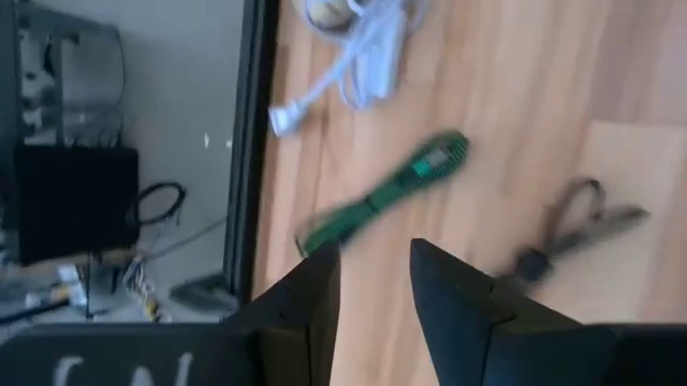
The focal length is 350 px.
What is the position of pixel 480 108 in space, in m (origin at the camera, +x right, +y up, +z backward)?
(0.088, 0.057, -0.227)

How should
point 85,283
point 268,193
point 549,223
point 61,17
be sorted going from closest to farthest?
point 549,223, point 268,193, point 61,17, point 85,283

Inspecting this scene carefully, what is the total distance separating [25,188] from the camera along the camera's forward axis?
5.687 feet

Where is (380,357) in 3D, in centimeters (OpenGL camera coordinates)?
(2.8, -13.2, -28.2)

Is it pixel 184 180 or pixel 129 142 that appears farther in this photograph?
pixel 129 142

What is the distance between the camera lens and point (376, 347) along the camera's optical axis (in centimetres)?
28.3

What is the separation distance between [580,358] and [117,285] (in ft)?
9.477

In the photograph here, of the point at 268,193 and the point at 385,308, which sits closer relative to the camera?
the point at 385,308

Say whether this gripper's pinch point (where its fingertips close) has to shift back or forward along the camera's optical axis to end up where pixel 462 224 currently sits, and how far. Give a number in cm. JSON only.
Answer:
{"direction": "forward", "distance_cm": 12.9}

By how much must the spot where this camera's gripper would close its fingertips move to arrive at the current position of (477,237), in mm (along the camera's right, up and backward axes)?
(78, -9, -124)

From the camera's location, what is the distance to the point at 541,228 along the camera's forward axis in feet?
0.696

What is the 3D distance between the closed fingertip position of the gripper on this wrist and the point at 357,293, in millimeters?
190

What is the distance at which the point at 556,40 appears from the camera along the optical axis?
0.658 feet

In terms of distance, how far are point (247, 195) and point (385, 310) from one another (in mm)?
165

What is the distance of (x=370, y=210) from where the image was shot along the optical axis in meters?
0.268

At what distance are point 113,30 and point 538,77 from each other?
2.688 m

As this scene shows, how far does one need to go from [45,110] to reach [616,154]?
9.457 feet

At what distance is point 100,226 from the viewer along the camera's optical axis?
2001 mm

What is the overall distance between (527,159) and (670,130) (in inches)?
2.63

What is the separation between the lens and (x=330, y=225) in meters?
0.294

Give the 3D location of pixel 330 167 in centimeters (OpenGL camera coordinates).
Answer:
(-1.4, 2.4, -29.6)

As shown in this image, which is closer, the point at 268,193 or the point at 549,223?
the point at 549,223

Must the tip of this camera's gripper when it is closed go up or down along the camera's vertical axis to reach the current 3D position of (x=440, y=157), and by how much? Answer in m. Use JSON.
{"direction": "up", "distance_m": 0.045}

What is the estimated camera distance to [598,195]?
195mm

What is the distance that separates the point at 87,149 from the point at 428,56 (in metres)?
2.303

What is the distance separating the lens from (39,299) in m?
2.458

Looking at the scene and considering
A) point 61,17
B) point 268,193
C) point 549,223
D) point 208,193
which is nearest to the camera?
point 549,223
